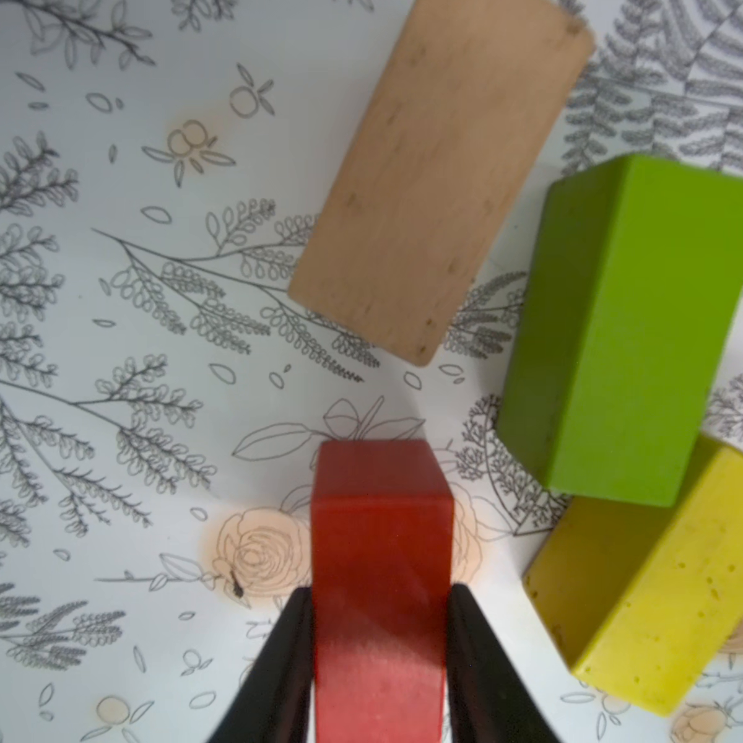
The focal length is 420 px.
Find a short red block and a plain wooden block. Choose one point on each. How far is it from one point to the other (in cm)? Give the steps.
Short red block: pixel (381, 546), depth ≈ 8.2 cm
Plain wooden block: pixel (436, 180), depth ≈ 7.1 cm
Gap in the image plane ≈ 6.3 cm
Depth gap = 8.2 - 7.1 = 1.1 cm
Straight-line distance = sqrt(gap in the image plane^2 + depth gap^2) = sqrt(6.3^2 + 1.1^2) = 6.4 cm
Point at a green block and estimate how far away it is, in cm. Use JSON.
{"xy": [630, 327], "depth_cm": 7.9}
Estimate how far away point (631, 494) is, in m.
0.09
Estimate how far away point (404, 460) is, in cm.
9.8
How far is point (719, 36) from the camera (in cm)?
9.7
